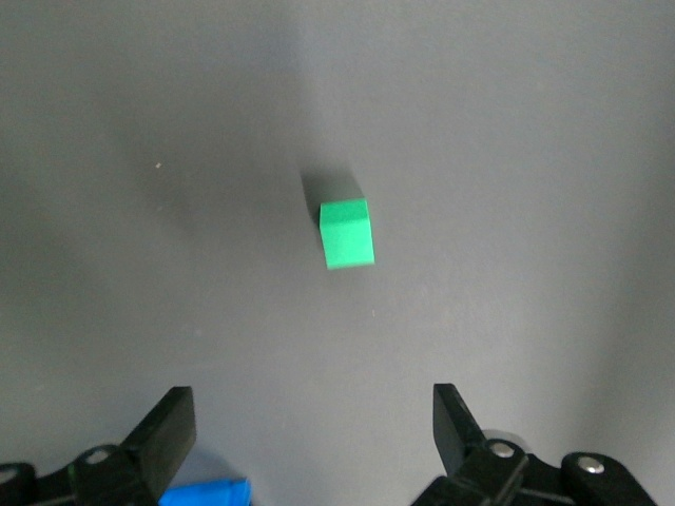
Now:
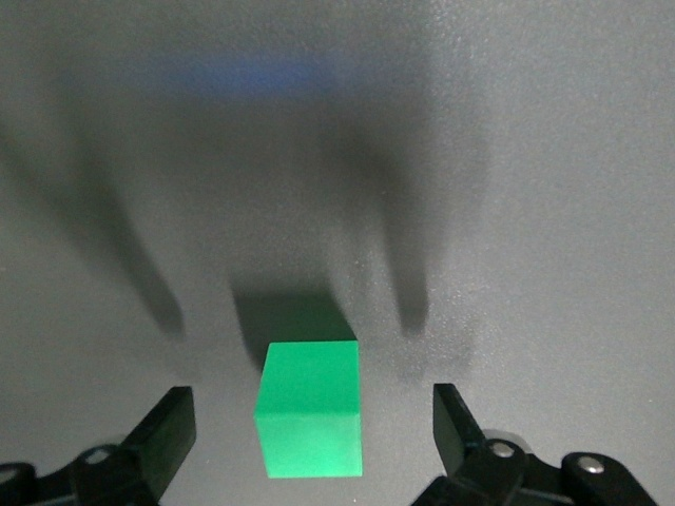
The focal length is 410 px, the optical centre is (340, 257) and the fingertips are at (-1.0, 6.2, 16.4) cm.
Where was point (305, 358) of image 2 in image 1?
[341, 217]
